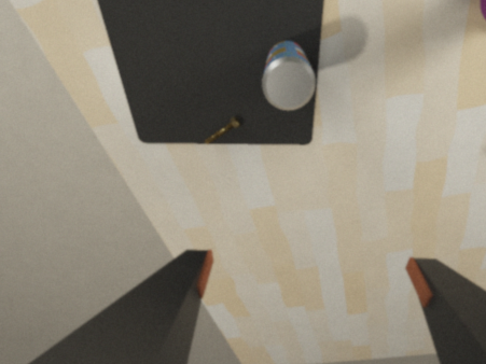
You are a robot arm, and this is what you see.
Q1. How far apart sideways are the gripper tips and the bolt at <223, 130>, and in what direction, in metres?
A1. 0.107 m to the left or so.

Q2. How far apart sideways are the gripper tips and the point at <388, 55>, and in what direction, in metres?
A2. 0.135 m to the right or so.

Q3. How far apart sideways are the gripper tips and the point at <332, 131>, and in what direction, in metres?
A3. 0.070 m to the right or so.

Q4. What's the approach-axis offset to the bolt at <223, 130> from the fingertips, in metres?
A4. About 0.323 m, forward only.

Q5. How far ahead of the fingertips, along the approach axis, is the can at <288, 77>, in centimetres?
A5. Something like 20.1 cm.

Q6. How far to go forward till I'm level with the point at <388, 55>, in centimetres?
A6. Around 34.1 cm forward.

